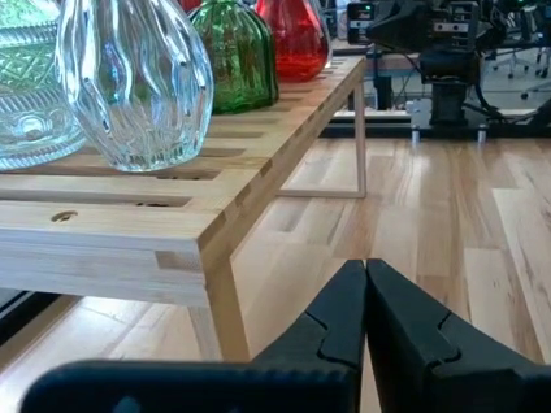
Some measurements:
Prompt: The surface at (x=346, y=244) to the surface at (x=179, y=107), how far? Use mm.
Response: 286 millimeters

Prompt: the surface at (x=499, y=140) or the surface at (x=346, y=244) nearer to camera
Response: the surface at (x=346, y=244)

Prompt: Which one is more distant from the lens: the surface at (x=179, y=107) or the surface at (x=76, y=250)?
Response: the surface at (x=179, y=107)

